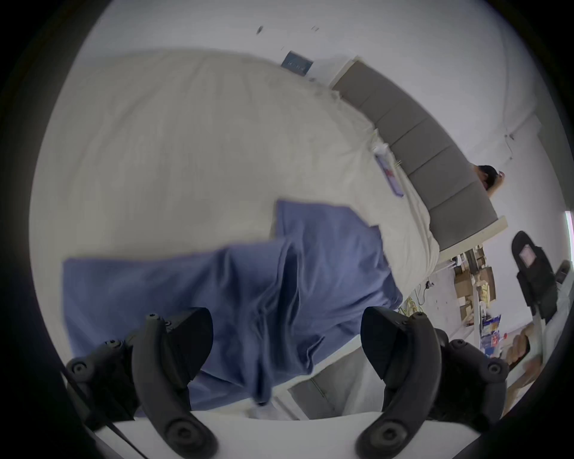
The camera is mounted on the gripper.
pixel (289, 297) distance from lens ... 16.6 cm
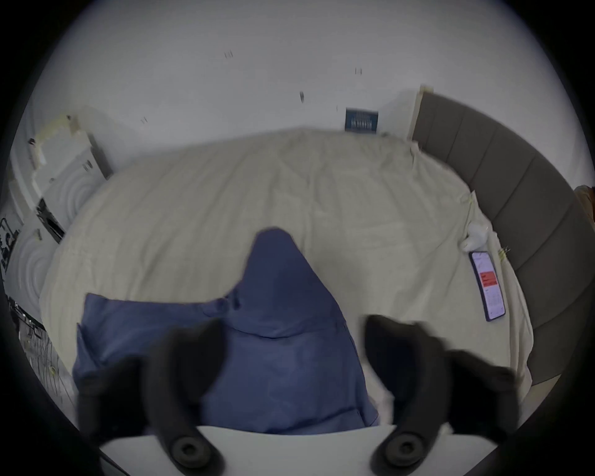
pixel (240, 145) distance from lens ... 65.9 cm
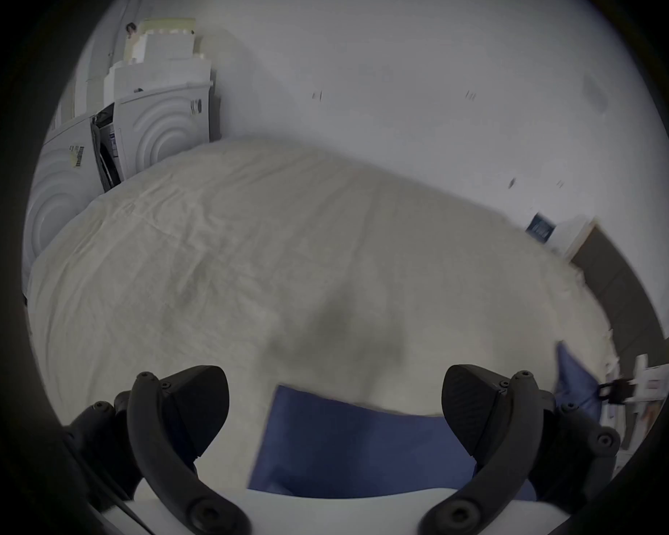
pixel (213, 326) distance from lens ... 21.4 cm
